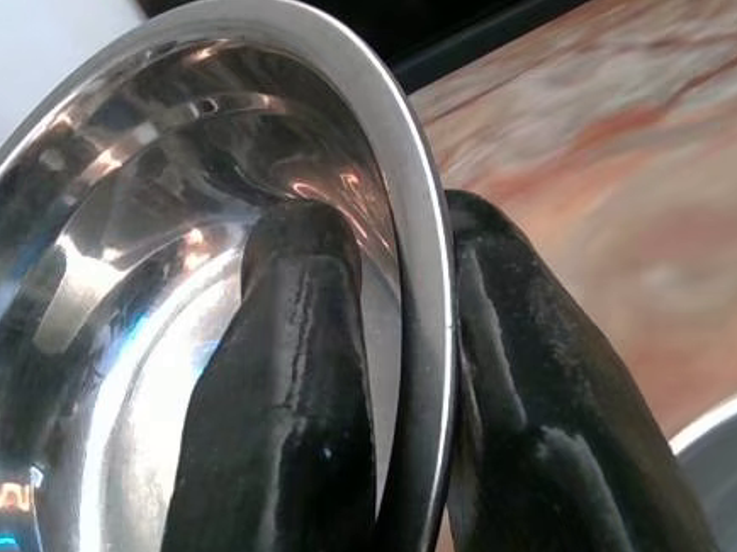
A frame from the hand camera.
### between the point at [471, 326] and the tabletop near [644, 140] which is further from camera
the tabletop near [644, 140]

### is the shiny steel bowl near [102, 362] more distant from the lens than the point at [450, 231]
yes

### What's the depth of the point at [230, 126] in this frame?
roughly 145 mm

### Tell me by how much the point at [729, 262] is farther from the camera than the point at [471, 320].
roughly 261 mm

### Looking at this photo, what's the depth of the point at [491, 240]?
roughly 76 mm

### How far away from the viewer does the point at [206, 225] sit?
roughly 162 mm

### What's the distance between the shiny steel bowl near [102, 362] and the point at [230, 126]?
roughly 69 mm

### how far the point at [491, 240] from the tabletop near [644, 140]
roughly 452 mm

